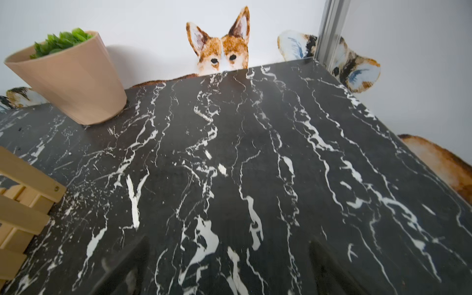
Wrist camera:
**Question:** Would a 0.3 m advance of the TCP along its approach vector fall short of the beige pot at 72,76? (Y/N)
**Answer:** N

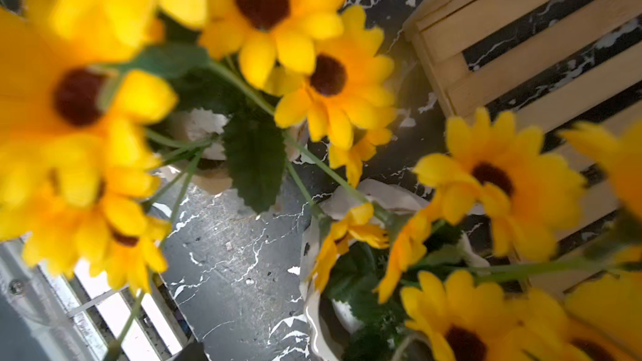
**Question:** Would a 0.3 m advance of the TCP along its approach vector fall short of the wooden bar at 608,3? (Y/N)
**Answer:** N

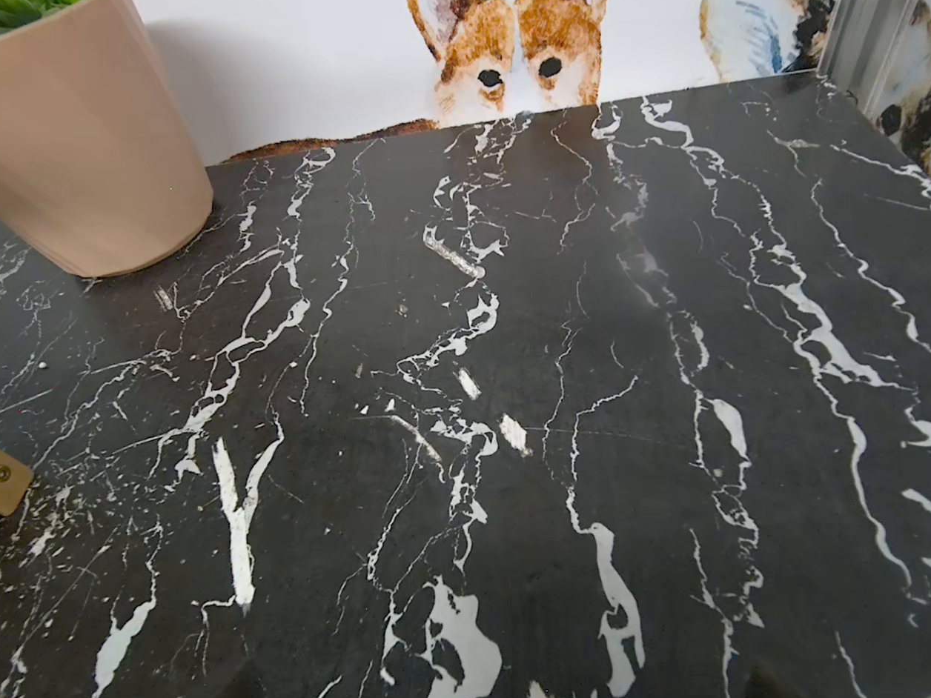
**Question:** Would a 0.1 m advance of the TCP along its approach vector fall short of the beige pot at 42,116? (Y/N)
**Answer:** Y

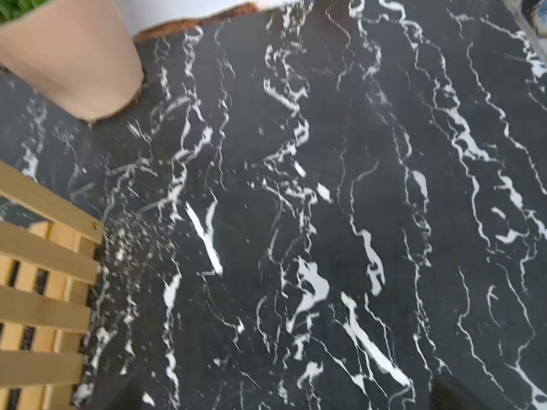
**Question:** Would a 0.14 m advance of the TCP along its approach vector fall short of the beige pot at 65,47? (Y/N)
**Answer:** Y

